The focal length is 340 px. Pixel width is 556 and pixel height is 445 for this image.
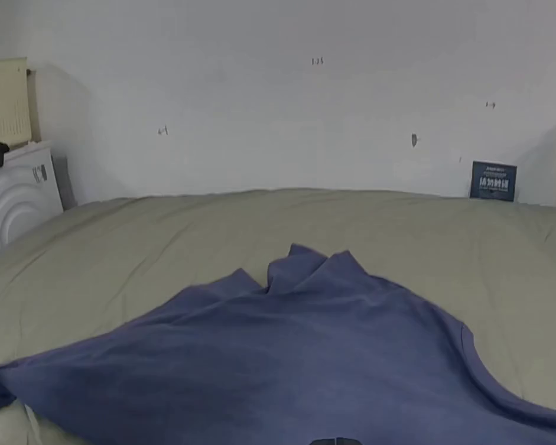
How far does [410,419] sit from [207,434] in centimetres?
18.9

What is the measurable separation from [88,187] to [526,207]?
6.184 feet

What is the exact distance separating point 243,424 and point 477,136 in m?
1.19

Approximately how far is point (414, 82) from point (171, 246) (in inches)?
37.10

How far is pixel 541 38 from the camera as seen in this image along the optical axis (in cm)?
86.0

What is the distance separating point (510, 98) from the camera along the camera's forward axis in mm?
969

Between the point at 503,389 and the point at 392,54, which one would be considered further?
the point at 392,54

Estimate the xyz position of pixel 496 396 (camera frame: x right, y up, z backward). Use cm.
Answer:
(21.1, -16.2, -24.5)

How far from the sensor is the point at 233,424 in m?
0.26

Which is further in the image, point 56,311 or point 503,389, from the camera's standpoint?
point 56,311

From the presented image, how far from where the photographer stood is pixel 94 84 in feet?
4.54

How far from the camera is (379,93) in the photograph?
1110mm

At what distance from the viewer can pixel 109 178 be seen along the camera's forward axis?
1517 millimetres

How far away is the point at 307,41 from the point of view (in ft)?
3.67

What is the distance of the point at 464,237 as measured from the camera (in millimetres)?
647

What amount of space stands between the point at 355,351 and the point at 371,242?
1.127 ft

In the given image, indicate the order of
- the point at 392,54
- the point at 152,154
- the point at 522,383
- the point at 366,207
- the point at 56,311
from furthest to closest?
the point at 152,154, the point at 392,54, the point at 366,207, the point at 56,311, the point at 522,383

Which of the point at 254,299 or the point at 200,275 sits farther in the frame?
the point at 200,275

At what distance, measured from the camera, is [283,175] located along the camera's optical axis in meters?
1.29

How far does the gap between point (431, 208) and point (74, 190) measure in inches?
65.59

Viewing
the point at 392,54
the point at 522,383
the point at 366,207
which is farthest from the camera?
the point at 392,54

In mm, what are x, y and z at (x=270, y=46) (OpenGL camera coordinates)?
(-47, 648, -1156)

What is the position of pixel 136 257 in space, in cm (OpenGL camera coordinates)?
(-31.2, -6.5, -70.7)
